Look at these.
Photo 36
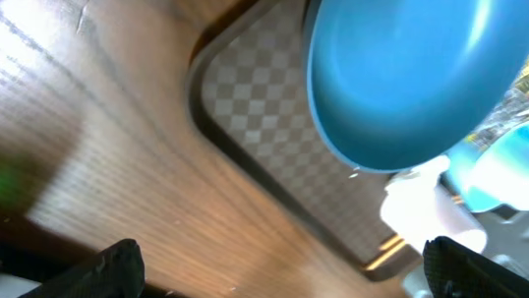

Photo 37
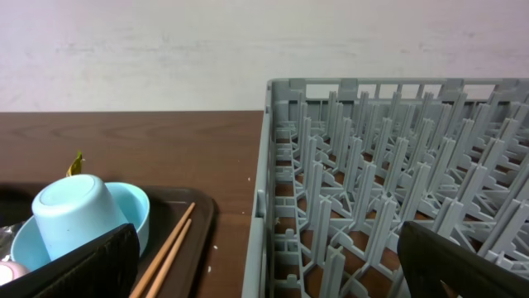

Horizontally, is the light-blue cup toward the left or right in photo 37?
Left

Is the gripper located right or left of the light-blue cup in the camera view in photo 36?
Left

